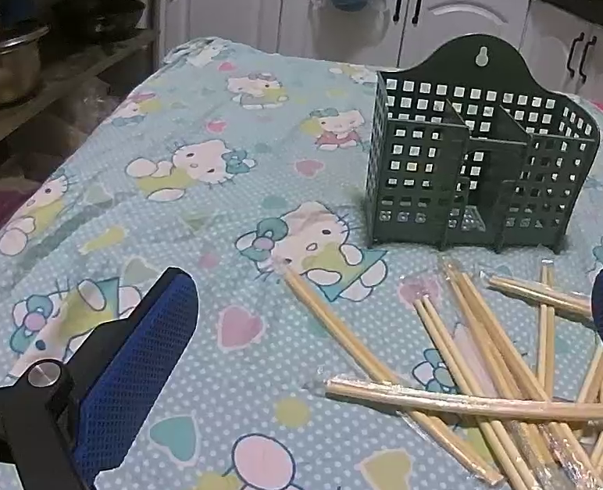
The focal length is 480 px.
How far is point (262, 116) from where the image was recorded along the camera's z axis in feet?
1.851

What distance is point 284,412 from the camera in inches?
9.90

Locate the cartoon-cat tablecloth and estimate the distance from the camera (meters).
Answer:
(201,187), 0.426 meters

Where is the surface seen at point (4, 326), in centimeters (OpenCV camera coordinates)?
(-19.5, 6.2, 26.9)

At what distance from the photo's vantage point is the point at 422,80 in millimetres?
369

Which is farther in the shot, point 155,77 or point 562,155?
point 155,77

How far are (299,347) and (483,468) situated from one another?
0.128 meters

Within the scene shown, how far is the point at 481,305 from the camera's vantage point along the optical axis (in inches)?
12.30

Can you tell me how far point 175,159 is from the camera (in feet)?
1.515

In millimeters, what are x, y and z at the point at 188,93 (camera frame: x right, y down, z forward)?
(-155, -194, 610)

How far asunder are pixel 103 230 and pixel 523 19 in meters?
1.498

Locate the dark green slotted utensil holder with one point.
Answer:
[476, 155]

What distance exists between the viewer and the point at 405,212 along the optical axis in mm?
366

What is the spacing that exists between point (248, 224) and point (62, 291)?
15.8cm

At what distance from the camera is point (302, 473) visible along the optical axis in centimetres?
22.1

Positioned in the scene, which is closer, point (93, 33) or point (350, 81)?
point (350, 81)

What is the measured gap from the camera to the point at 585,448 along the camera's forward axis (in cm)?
22.1

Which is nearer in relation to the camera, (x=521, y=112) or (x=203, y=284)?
(x=203, y=284)

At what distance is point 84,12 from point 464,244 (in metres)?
1.344
